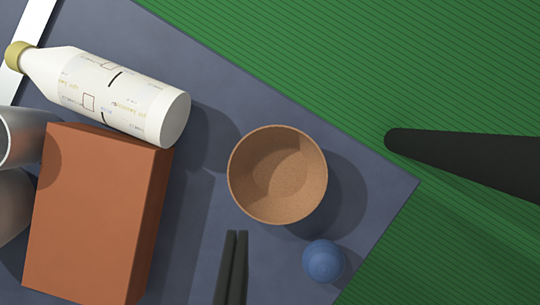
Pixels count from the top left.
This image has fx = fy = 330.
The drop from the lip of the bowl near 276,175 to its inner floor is 0.031 metres.
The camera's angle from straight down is 9°.
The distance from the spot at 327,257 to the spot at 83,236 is 0.225 metres.
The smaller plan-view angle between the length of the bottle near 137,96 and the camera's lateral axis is 22°.
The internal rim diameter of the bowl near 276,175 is 0.086 metres.
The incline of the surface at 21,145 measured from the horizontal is 89°.
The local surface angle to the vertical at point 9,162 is 1°.
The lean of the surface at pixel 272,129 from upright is 22°.
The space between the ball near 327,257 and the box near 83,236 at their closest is 0.149 metres.
